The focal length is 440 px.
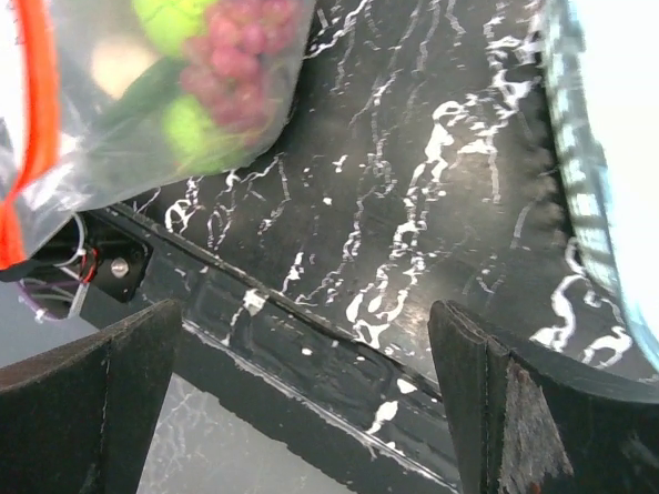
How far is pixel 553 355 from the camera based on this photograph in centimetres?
9.3

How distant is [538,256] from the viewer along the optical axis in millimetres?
343

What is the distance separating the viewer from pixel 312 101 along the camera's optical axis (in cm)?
38.9

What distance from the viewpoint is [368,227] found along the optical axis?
0.380 meters

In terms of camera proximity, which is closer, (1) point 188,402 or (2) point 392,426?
(2) point 392,426

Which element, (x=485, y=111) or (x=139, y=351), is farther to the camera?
(x=485, y=111)

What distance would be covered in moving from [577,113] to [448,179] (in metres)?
0.157

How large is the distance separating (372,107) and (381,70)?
0.031 meters

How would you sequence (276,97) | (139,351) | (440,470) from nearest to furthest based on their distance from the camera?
(139,351)
(276,97)
(440,470)

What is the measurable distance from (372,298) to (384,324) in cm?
2.5

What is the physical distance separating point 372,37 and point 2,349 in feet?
1.762

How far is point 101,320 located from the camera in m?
0.464

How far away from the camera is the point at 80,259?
45.9cm

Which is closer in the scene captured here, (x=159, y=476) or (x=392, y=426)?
(x=392, y=426)

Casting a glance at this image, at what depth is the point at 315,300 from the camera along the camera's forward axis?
39.6 centimetres

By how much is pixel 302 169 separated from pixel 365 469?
276 millimetres

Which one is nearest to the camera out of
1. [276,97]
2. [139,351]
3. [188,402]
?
[139,351]

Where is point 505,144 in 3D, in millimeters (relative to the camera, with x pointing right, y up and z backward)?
(139, 81, -347)

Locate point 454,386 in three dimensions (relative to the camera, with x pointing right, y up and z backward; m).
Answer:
(0.036, -0.040, -0.124)

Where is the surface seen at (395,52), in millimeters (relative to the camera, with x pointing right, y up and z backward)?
(55, 162, -367)

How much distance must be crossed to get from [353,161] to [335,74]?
3.03 inches

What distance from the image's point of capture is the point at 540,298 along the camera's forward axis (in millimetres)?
344

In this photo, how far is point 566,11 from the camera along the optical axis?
0.625ft
